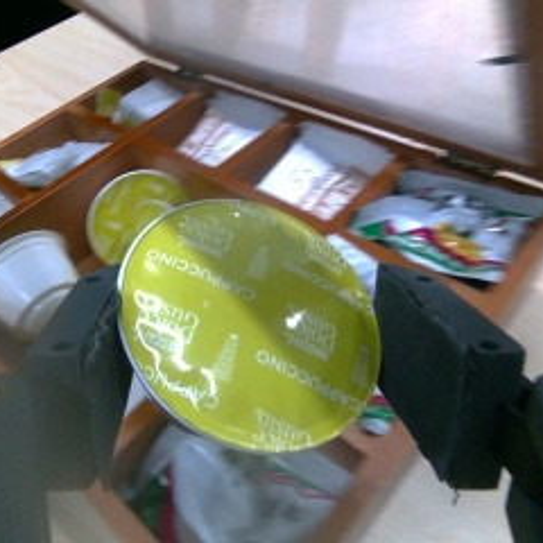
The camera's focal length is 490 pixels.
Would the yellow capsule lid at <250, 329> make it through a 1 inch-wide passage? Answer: No.
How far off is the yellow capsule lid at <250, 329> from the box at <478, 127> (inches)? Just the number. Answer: 5.6
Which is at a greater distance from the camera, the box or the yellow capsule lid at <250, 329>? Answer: box
